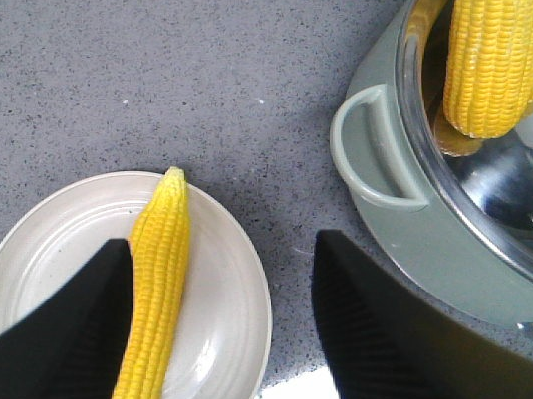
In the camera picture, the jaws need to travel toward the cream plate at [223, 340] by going down.
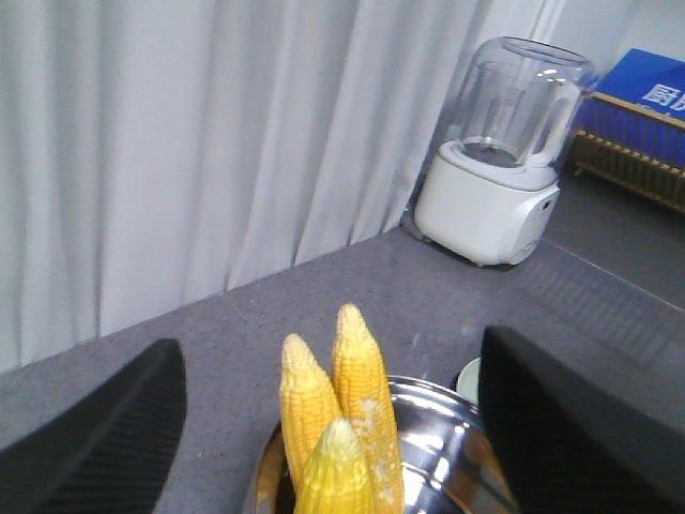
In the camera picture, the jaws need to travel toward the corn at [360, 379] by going down.
